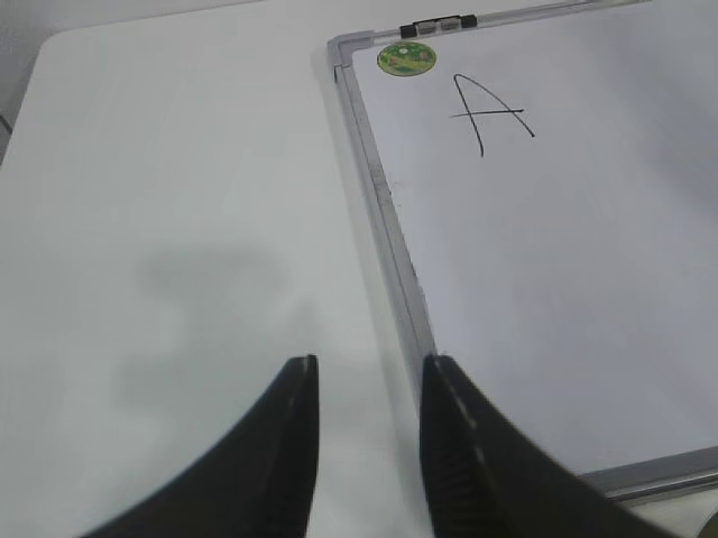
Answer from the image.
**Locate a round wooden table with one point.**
I'd need a view that shows the round wooden table, and this one doesn't.

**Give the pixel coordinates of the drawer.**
I can't see the drawer here.

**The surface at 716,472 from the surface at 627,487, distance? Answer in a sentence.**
In the real scene, the surface at 716,472 and the surface at 627,487 are separated by 5.2 cm, point to point.

